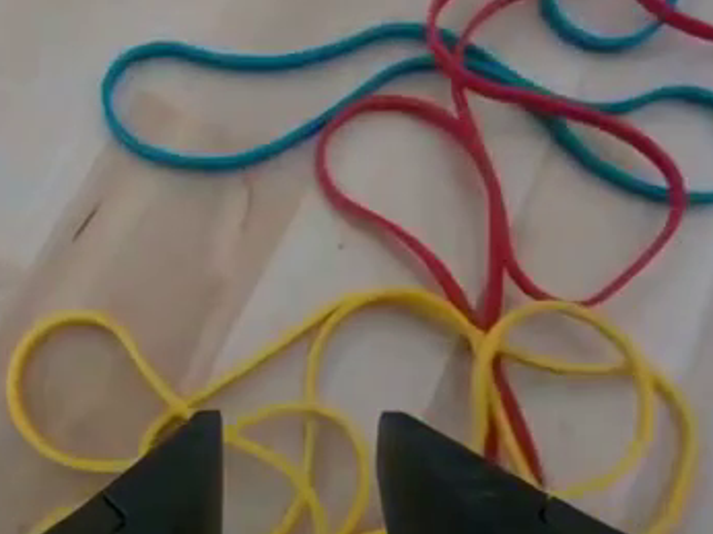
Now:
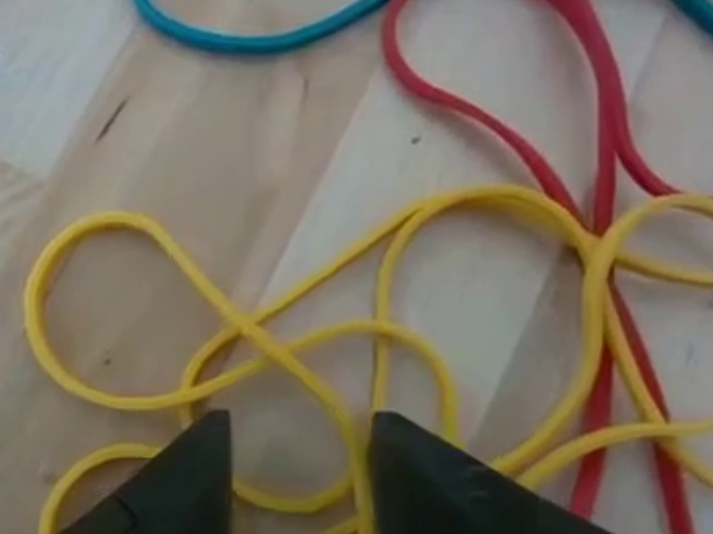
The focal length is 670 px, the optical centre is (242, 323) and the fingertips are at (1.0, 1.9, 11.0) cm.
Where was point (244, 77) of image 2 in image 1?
[198, 190]
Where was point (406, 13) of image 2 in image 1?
[335, 139]
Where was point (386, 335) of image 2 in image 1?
[314, 412]
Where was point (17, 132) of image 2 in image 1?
[5, 229]
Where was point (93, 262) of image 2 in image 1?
[61, 353]
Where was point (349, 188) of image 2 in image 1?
[284, 286]
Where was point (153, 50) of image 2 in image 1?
[122, 165]
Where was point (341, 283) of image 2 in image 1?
[275, 367]
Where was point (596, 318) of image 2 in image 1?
[482, 399]
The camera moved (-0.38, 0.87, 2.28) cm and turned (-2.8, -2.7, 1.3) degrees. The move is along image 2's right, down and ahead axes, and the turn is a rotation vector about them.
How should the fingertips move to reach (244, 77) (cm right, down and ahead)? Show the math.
Same point in image 1: (198, 190)
Lens distortion: small
With the camera's turn undone = (198, 190) rotated by (2.8, 2.7, -1.3) degrees = (226, 157)
Shift in y = 157 - 77 = 80 px
Pixels from centre = 157 - 323 = -166 px
Depth = (focal length * move down - pixels from centre * move ahead) / shift = (670 * 0.87 - (-166) * 2.28) / 80 = (582.9 - (-378.48)) / 80 = 961.38 / 80 = 12.0 cm
Right of the camera = (x - centre x) * depth / focal length = (244 - 242) * 12.0 / 670 = 0.0 cm
Down from the camera = (y - centre y) * depth / focal length = (77 - 323) * 12.0 / 670 = -4.4 cm
Offset = (right, down, depth) - fingertips = (0.0, -4.4, 12.0) - (1.0, 1.9, 11.0) = (-1.0, -6.3, 1.0) cm
If I closed now, would that point be between the fingertips? no
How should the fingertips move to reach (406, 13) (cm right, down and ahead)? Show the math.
Same point in image 1: (335, 139)
Lens distortion: small
With the camera's turn undone = (335, 139) rotated by (2.8, 2.7, -1.3) degrees = (364, 99)
Shift in y = 99 - 13 = 86 px
Pixels from centre = 99 - 323 = -224 px
Depth = (focal length * move down - pixels from centre * move ahead) / shift = (670 * 0.87 - (-224) * 2.28) / 86 = (582.9 - (-510.72)) / 86 = 1093.62 / 86 = 12.7 cm
Right of the camera = (x - centre x) * depth / focal length = (406 - 242) * 12.7 / 670 = 3.1 cm
Down from the camera = (y - centre y) * depth / focal length = (13 - 323) * 12.7 / 670 = -5.9 cm
Offset = (right, down, depth) - fingertips = (3.1, -5.9, 12.7) - (1.0, 1.9, 11.0) = (2.1, -7.8, 1.7) cm
If I closed now, would that point be between the fingertips? no
